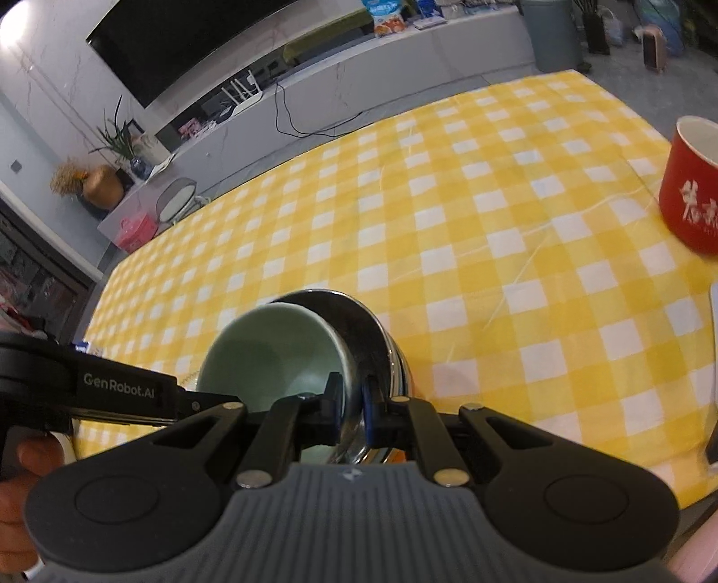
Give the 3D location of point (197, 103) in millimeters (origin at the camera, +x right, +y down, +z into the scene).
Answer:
(-963, -1227, 1649)

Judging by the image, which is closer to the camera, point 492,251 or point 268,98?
point 492,251

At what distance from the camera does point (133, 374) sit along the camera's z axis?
0.097 metres

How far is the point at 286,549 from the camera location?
0.039 metres

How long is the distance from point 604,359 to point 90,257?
10.275ft

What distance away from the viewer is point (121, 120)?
1.583m

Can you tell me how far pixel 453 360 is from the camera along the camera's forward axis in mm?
240

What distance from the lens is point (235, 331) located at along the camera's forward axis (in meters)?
0.172

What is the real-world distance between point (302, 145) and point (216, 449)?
1.758 metres

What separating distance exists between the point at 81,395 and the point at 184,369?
329 millimetres

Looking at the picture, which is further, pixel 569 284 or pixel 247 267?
pixel 247 267

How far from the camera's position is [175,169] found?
1.746 meters

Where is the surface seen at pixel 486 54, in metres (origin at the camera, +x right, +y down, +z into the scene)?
(0.640, -1.191, 1.201)

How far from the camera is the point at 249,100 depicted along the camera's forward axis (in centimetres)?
154.5

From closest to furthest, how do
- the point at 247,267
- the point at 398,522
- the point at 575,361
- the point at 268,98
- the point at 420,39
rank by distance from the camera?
the point at 398,522 → the point at 575,361 → the point at 247,267 → the point at 420,39 → the point at 268,98

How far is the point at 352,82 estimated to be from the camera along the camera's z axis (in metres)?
1.387

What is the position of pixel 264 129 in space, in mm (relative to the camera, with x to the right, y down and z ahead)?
(-475, -920, 1583)

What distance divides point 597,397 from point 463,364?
0.103m

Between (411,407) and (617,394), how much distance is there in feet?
0.586

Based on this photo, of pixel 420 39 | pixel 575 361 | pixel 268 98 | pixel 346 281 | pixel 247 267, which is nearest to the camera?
pixel 575 361

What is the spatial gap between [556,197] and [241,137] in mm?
1762

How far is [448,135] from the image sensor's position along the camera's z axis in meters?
0.397

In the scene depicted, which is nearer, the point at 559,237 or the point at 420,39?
the point at 559,237
